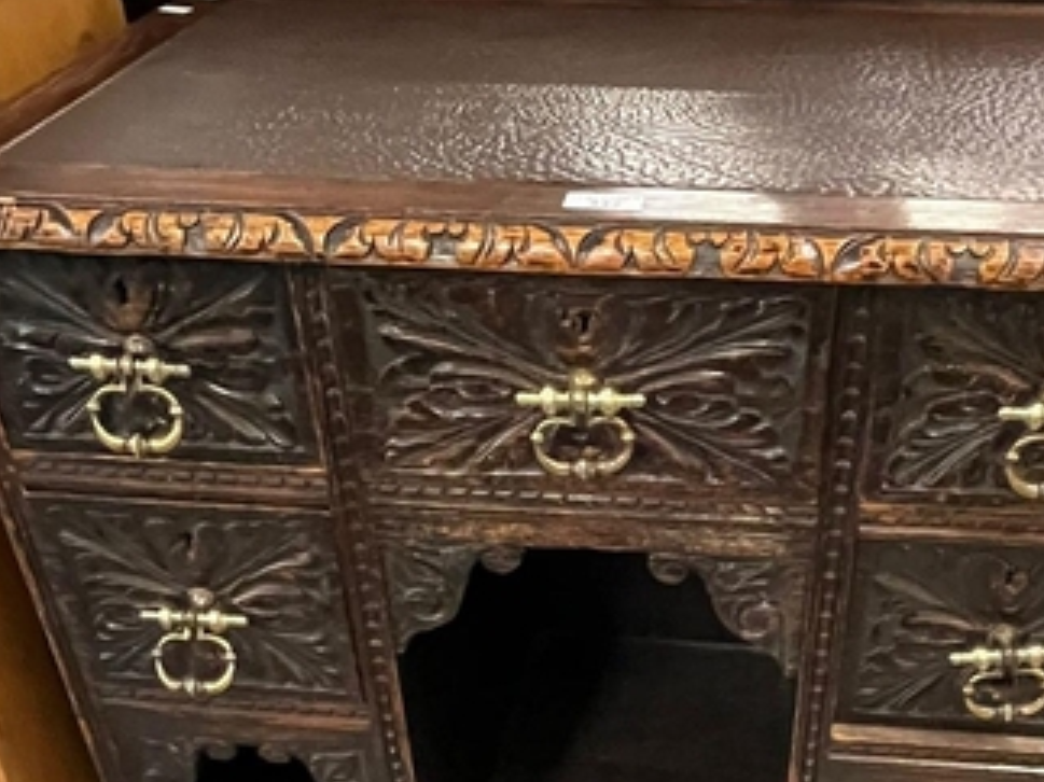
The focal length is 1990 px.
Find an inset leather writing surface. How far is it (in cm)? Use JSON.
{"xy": [644, 101], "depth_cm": 117.4}
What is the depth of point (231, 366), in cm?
110.2
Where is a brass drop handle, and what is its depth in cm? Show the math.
Position in the image: (586, 421)
Edge pixels: (515, 402), (635, 447)
Apparent size = √((635 − 515)² + (447 − 402)²) = 128 px
Actual size ≈ 7.0 cm
Depth = focal length × actual size ÷ apparent size = 1990 × 7.0 ÷ 128 = 108.8 cm
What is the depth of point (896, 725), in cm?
121.6
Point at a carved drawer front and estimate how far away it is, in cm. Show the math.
Position in the image: (593, 386)
Edge pixels: (353, 373), (819, 399)
Apparent size = √((819 − 353)² + (399 − 373)²) = 467 px
Actual size ≈ 25.6 cm
Depth = focal length × actual size ÷ apparent size = 1990 × 25.6 ÷ 467 = 109.1 cm
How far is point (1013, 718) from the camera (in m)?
1.194
